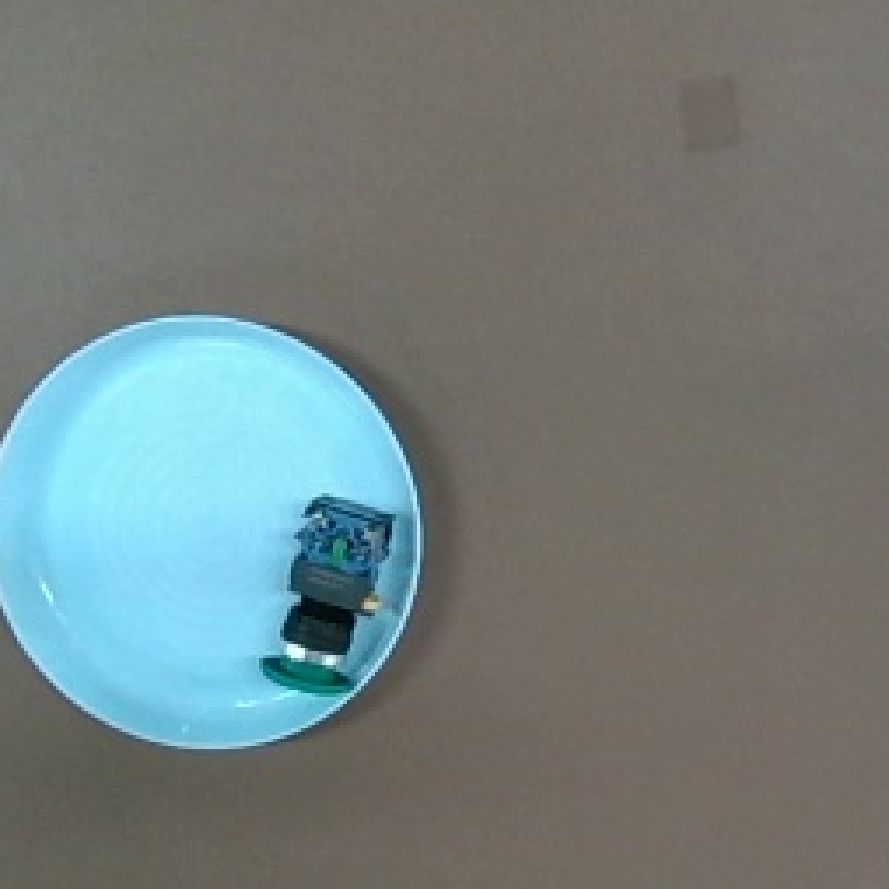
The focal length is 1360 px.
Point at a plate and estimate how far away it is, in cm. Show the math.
Position in the image: (159, 474)
Opposite edges: (204, 316), (204, 747)
Size in the image = 747 − 316 = 431 px
Physical size ≈ 18.4 cm
Distance from the camera = focal length × physical size ÷ size in the image = 1360 × 18.4 ÷ 431 = 58.1 cm
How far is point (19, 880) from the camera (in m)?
0.607
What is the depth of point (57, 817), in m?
0.603
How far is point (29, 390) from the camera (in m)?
0.582
